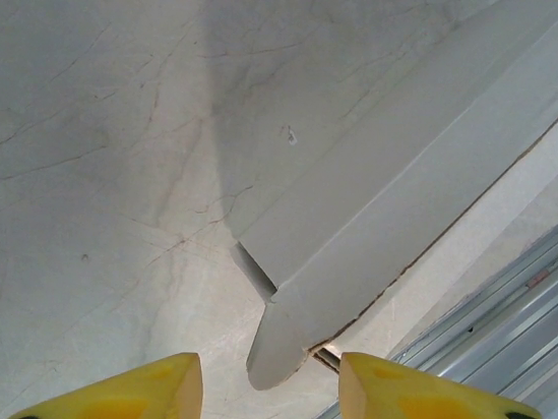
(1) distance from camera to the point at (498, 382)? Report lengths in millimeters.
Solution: 299 millimeters
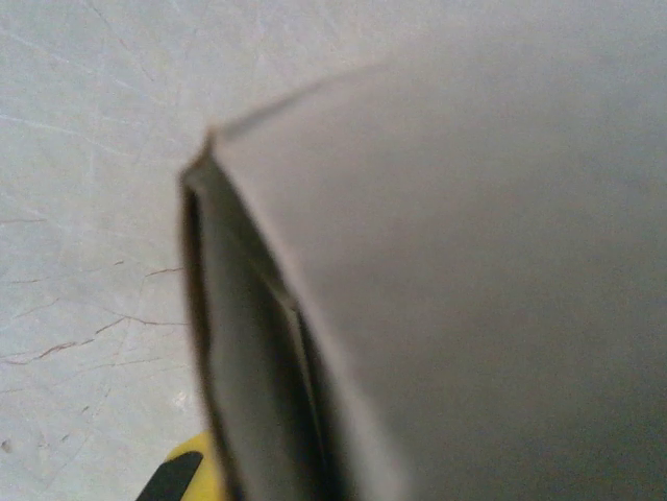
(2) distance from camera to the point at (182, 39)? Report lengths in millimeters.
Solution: 115 millimeters
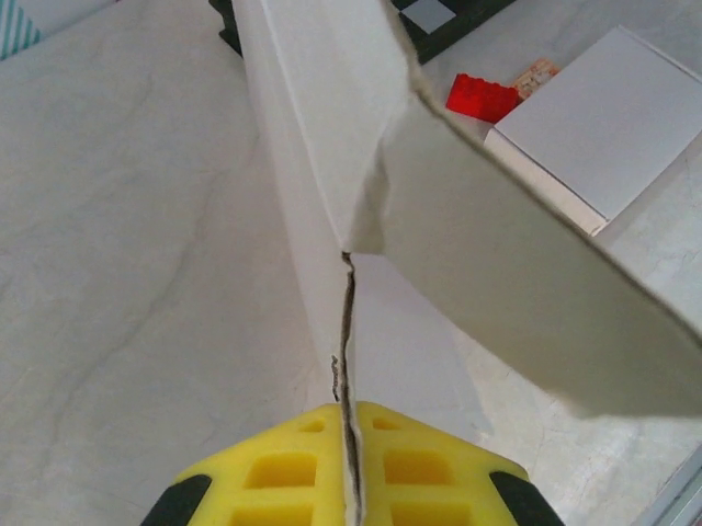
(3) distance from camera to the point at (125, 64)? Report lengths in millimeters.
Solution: 456 millimeters
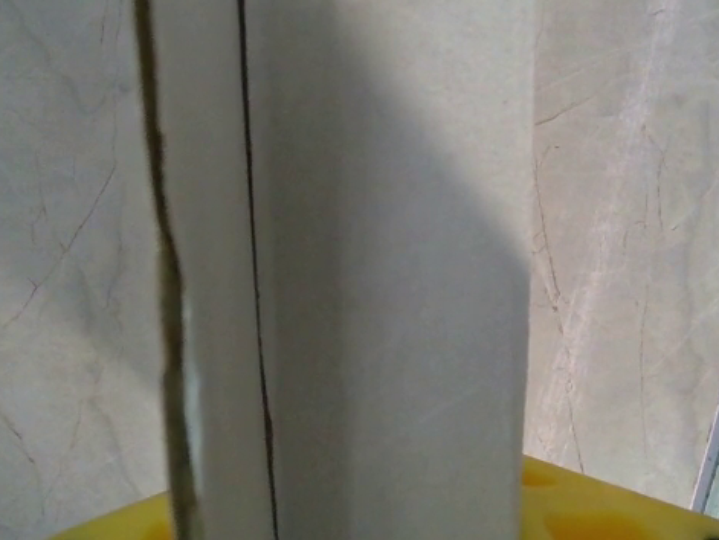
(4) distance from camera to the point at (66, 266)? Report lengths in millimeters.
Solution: 188 millimeters
